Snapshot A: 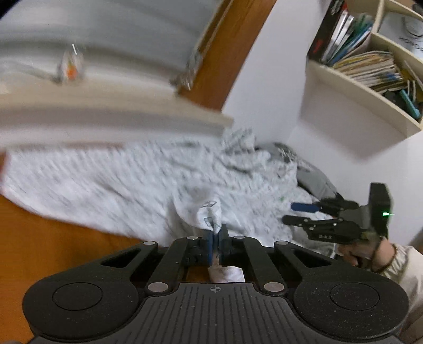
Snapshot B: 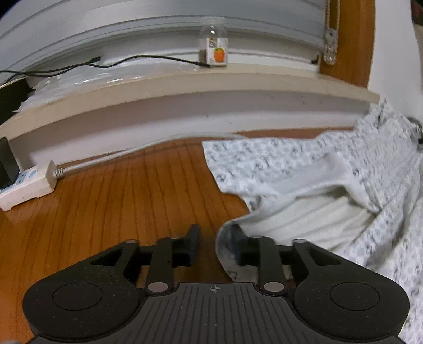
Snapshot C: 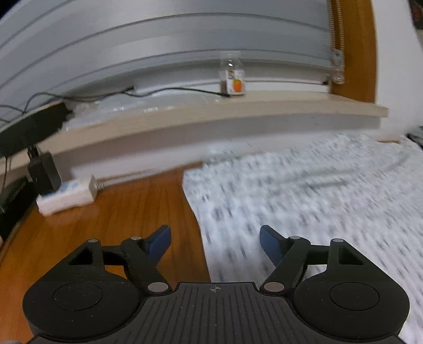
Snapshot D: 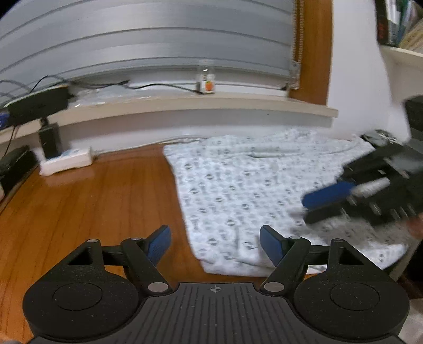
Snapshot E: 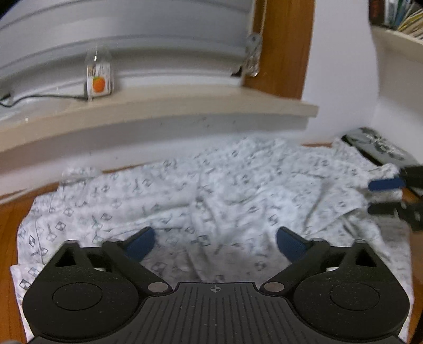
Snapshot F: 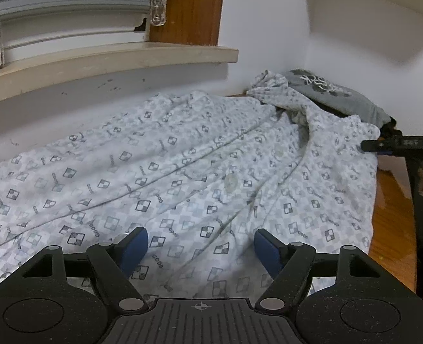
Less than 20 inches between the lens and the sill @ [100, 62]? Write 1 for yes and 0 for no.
1

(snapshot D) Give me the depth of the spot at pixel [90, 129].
14.9 inches

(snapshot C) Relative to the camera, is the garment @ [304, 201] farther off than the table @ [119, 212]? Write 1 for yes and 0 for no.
0

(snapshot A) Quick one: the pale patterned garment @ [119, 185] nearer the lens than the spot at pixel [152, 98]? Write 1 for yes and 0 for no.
1

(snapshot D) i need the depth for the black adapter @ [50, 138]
11.4 inches

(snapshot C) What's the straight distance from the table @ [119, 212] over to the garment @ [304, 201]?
9.5 inches

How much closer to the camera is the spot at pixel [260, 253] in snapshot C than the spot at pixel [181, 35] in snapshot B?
4.4 inches

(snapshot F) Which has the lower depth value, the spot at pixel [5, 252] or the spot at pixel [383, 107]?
the spot at pixel [5, 252]

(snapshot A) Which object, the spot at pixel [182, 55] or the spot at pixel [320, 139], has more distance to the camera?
the spot at pixel [320, 139]

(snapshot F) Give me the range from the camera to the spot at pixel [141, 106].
13.6 inches

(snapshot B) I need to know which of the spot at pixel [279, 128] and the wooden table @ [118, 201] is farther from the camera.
the spot at pixel [279, 128]

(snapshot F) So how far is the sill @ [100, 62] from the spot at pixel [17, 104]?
4.6 inches

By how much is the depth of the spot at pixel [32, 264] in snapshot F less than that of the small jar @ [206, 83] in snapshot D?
14.3 inches

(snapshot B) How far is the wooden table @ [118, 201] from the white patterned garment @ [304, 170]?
8.7 inches

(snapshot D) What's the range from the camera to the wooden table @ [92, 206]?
9.5 inches

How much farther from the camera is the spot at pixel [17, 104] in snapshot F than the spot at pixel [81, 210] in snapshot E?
1.1 inches

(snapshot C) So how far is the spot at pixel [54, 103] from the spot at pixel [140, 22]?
9.1 inches

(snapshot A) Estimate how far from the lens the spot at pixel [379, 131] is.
26.1 inches

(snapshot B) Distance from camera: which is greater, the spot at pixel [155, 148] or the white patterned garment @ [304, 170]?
the spot at pixel [155, 148]

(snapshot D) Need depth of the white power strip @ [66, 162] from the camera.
12.4 inches

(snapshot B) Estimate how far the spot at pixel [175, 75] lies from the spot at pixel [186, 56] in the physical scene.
5.1 inches

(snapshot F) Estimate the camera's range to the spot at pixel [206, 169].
9.5 inches

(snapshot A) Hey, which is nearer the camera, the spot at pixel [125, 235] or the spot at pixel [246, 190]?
the spot at pixel [125, 235]

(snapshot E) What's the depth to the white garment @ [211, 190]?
9.5 inches

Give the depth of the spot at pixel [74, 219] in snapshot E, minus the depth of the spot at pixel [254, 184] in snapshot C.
-3.2 inches

